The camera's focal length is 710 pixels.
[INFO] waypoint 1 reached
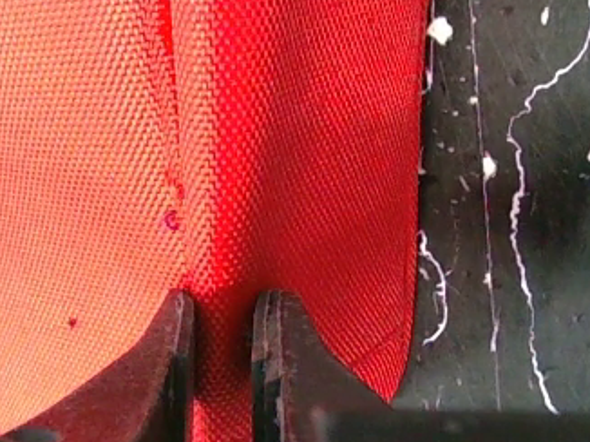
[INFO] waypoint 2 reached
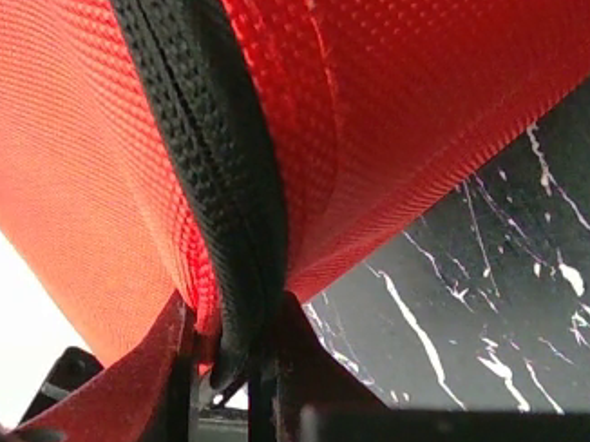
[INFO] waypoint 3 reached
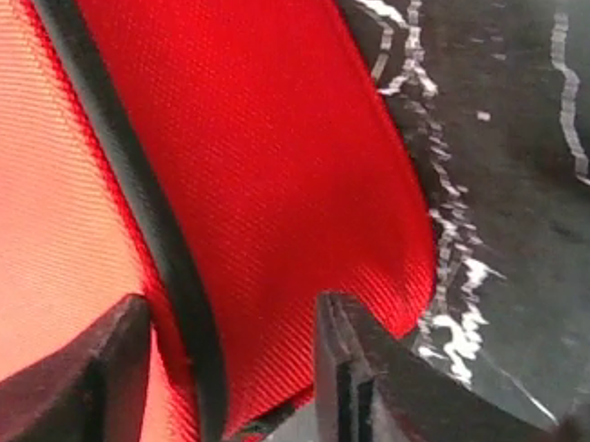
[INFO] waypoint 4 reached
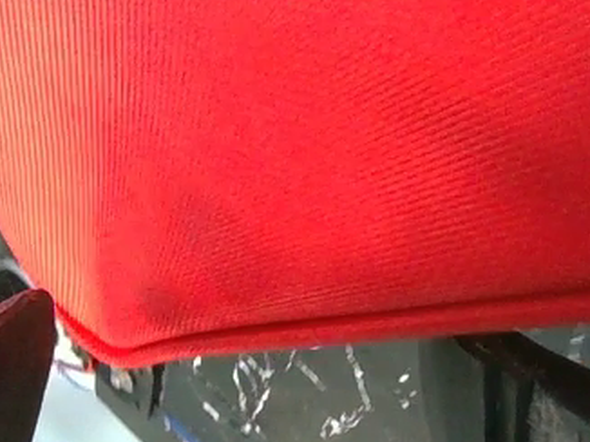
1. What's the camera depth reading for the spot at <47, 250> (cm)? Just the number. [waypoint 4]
17.1
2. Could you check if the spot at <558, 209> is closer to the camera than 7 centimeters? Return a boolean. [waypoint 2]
false
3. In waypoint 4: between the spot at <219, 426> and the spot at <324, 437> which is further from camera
spot at <219, 426>
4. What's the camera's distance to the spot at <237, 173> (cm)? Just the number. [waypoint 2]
7.9
